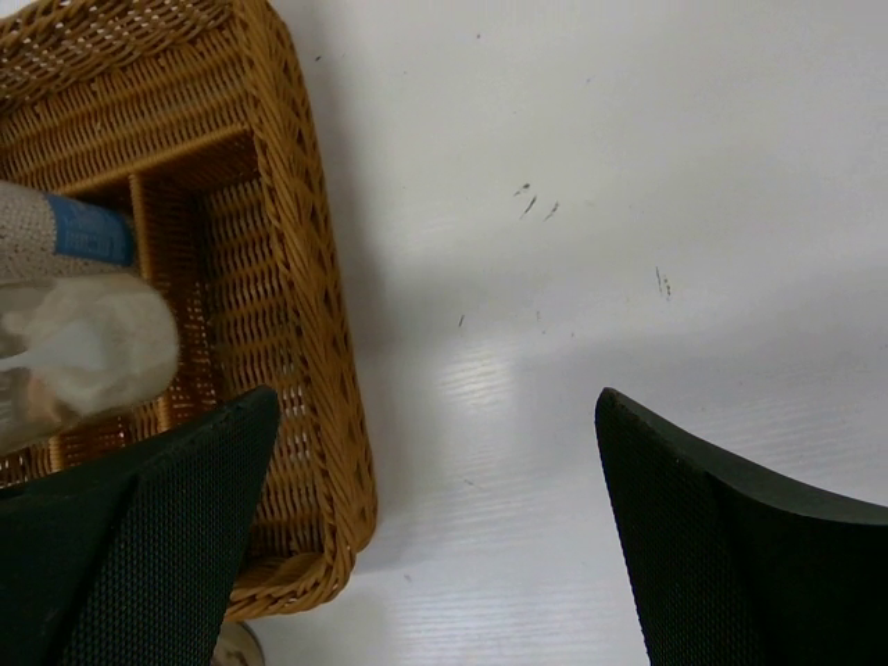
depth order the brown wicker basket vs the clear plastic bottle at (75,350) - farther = brown wicker basket
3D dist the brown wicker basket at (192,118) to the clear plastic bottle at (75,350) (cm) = 24
